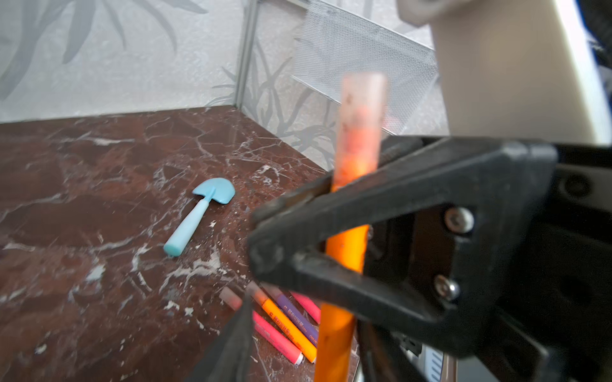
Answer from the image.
### Does the light-blue toy shovel near (217, 190) lie farther from the camera than the orange pen near (364, 86), or closer to it?
farther

### The light-blue toy shovel near (217, 190) stays put; if you carried the orange pen near (364, 86) there, would you move it right or left across the image?
left

### If the gripper picked up the purple pen near (304, 327), would it bring it closer to the camera or farther from the camera to place it at the orange pen near (364, 86)?
closer

### Would the pale pinkish pen cap near (228, 296) need to be moved right to sit directly in line with the unmoving gripper?
yes

### If the pale pinkish pen cap near (228, 296) were slid to the orange pen near (364, 86), which way would it move in the image, down or up?
up

### Is the pale pinkish pen cap near (228, 296) at a smaller or larger distance from the camera than the orange pen near (364, 86)? Say closer or farther.
farther

### is the purple pen near (304, 327) down or up from the orange pen near (364, 86) in the frame
down

### Tell me whether the light-blue toy shovel near (217, 190) needs to go down or up in the image to reach the orange pen near (364, 86).
up

